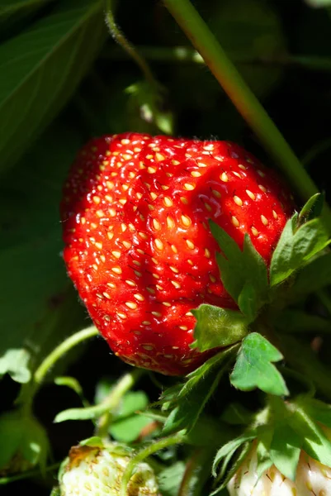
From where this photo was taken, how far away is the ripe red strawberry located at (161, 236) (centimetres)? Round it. I'd estimate 15 centimetres.
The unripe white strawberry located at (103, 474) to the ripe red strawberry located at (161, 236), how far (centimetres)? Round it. That's roughly 4 centimetres.
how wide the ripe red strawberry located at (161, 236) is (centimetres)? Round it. It's about 3 centimetres across.
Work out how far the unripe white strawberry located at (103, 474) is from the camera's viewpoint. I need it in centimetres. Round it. It's about 16 centimetres away.
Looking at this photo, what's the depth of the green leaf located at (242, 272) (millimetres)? I'd say 148 millimetres.
